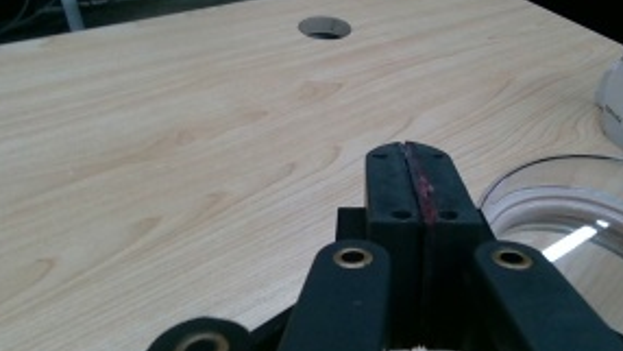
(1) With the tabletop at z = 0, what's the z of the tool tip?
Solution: approx. 5in
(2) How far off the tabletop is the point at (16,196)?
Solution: approx. 0in
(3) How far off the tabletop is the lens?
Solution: approx. 8in
